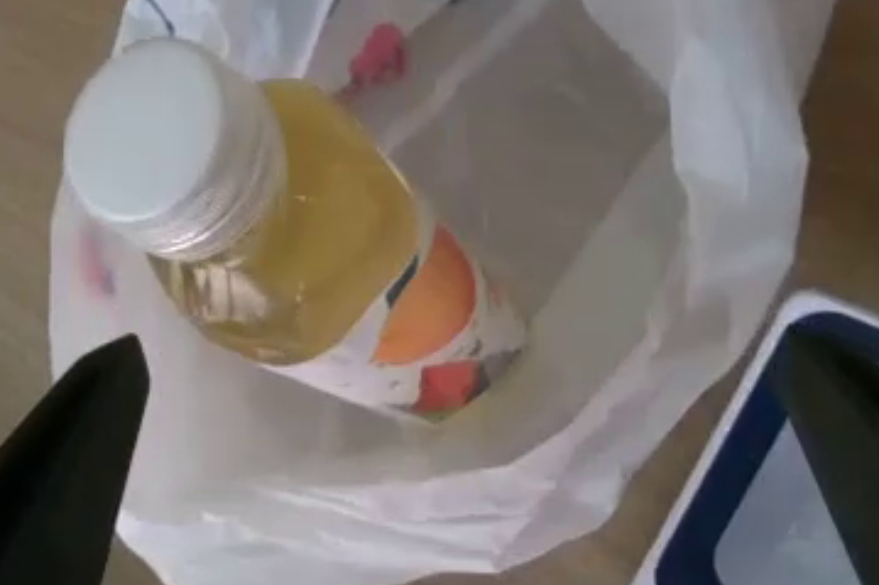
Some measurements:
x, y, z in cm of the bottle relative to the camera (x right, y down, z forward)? (-3.1, -4.3, 14.7)
